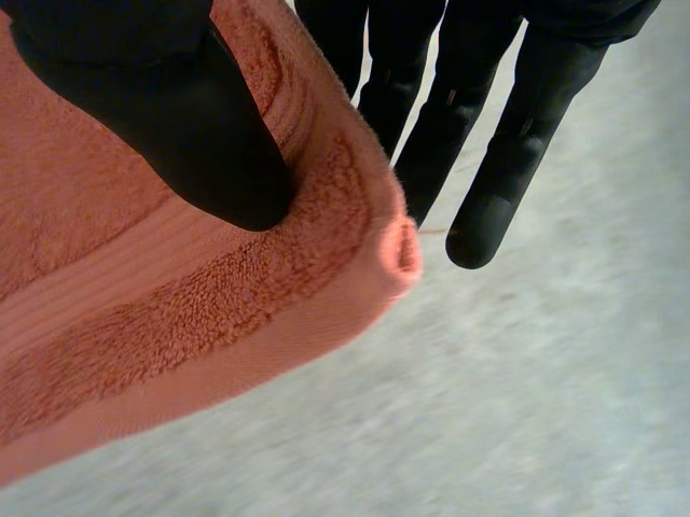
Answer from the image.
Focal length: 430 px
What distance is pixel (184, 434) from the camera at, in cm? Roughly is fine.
51
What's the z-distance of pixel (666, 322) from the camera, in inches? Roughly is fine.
35
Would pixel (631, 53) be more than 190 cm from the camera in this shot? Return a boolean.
False
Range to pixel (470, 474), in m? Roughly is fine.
0.68
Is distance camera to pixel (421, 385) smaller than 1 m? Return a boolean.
True
